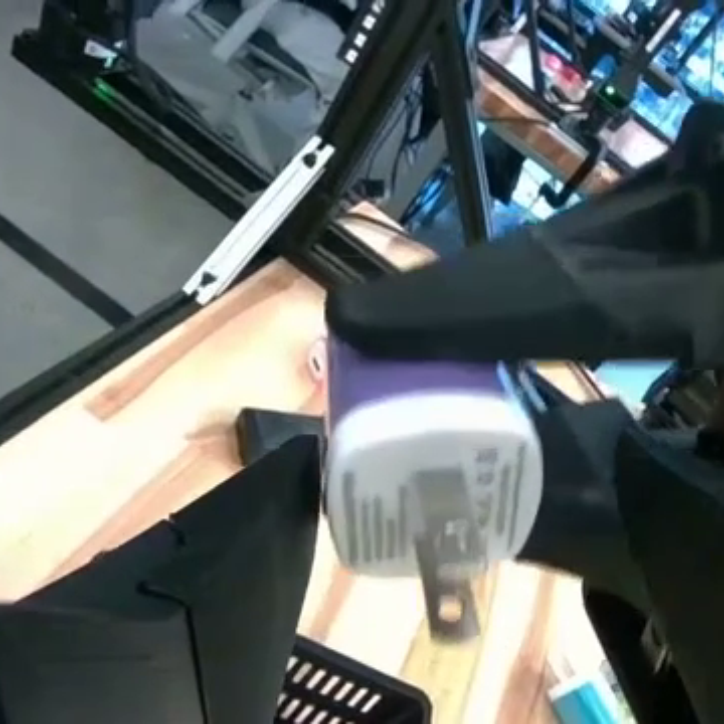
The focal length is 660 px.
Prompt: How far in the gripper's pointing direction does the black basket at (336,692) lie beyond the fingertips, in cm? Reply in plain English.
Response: Ignoring sideways offset, the black basket at (336,692) is ahead of the fingertips along the approach axis by 12 centimeters.

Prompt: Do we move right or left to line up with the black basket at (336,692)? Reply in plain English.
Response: In the photo, the black basket at (336,692) is found to the left of the gripper.

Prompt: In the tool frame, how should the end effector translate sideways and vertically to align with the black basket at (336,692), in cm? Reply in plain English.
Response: Aligning the claw with the black basket at (336,692) in the gripper frame takes 5 centimeters left and 18 centimeters down.

